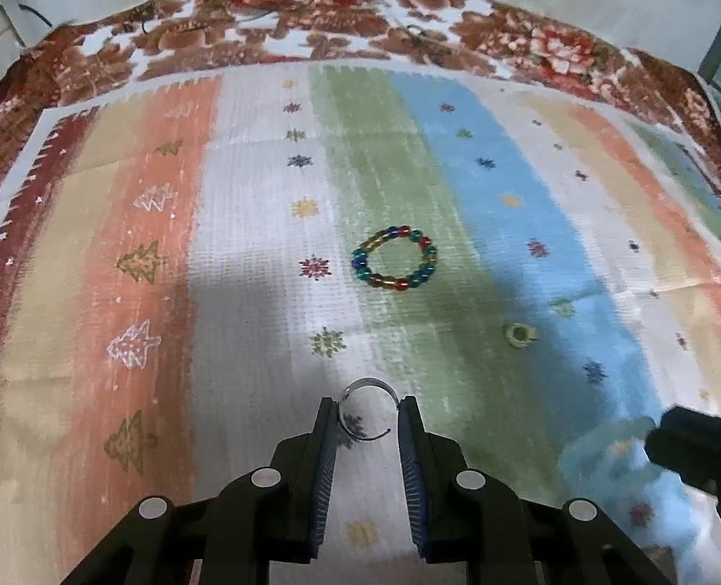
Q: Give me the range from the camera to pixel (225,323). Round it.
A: Looks like 0.23m.
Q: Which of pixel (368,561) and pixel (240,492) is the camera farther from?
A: The more distant is pixel (368,561).
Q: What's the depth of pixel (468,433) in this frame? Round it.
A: The depth is 0.21m.
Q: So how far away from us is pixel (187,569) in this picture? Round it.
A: Maybe 0.06m.
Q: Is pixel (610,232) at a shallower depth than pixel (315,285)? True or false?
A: False
